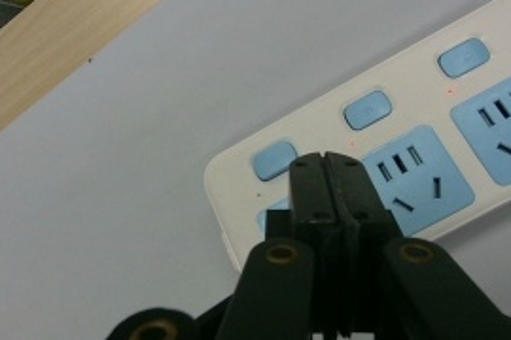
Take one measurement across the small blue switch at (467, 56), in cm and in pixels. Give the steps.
Real size ≈ 1.8 cm
Edges: (444, 69), (485, 46)
Size in pixels = √((485 − 444)² + (69 − 46)²) = 47 px
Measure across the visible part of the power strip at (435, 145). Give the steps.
Real size ≈ 6.9 cm
Edges: (389, 58), (474, 216)
Size in pixels = √((474 − 389)² + (216 − 58)²) = 179 px
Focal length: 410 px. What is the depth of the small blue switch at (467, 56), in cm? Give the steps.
Depth = focal length × real size ÷ size in pixels = 410 × 1.8 ÷ 47 = 15.7 cm
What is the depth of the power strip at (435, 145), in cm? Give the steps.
Depth = focal length × real size ÷ size in pixels = 410 × 6.9 ÷ 179 = 15.8 cm
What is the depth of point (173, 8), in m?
0.240
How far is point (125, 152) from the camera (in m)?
0.222
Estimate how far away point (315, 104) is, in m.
0.170
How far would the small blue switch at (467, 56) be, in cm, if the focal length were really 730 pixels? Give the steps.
Depth = focal length × real size ÷ size in pixels = 730 × 1.8 ÷ 47 = 28.0 cm
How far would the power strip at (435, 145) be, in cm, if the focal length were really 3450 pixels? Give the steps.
Depth = focal length × real size ÷ size in pixels = 3450 × 6.9 ÷ 179 = 133.0 cm
